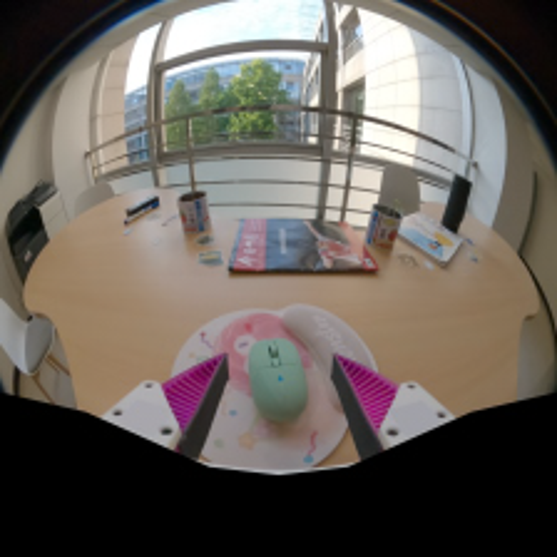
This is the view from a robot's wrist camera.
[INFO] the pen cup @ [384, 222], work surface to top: 8.6 centimeters
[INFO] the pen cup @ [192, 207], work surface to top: 8.5 centimeters
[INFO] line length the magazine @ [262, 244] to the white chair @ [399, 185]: 126.1 centimeters
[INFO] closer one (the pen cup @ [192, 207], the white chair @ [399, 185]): the pen cup
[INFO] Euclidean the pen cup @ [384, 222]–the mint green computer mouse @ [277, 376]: 37.8 centimeters
